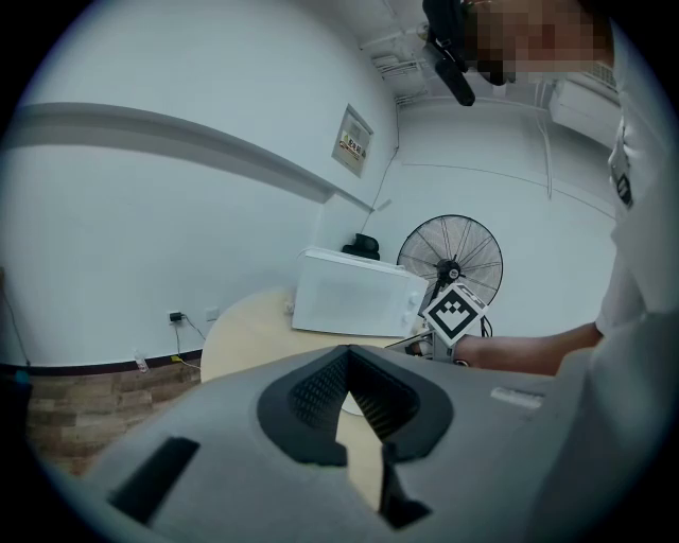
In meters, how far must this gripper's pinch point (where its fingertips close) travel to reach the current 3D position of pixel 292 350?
0.382

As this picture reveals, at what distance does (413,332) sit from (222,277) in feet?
3.901

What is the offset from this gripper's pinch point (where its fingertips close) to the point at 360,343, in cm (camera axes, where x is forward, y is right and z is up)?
(41.5, 5.7, -20.5)

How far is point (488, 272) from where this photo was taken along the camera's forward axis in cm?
90.7

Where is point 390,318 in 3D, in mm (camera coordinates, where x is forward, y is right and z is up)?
(557, 180, -182)

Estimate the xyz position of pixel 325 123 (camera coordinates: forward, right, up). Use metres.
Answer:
(0.953, -0.123, 1.093)

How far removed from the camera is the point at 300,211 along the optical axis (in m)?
1.267

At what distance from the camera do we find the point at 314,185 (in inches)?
49.95

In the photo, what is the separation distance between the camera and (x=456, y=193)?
4.452 ft

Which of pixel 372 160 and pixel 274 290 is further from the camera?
pixel 372 160

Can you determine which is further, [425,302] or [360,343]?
[425,302]

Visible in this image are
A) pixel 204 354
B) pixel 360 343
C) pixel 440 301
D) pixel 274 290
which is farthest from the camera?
pixel 274 290

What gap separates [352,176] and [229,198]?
41.09 inches

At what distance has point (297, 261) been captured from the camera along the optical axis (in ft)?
4.606

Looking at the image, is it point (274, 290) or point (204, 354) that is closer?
point (204, 354)

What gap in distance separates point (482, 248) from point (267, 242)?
5.088ft

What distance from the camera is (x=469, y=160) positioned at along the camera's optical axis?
123.1 cm

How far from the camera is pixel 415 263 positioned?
3.544 ft

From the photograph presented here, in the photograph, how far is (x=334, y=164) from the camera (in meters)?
1.164

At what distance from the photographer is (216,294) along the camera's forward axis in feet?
3.063

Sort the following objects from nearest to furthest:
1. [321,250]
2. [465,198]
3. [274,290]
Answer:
[321,250]
[274,290]
[465,198]

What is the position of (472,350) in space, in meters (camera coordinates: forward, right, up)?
(0.185, 0.197, -0.123)

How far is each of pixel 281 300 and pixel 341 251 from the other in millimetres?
1035

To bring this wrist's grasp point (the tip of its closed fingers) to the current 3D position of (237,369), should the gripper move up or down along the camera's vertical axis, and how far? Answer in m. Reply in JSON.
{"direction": "down", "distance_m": 0.179}

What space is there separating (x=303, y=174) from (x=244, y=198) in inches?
18.77

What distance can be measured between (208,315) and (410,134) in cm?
278.4

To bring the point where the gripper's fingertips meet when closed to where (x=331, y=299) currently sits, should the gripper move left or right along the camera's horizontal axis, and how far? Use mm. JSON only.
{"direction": "left", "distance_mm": 39}
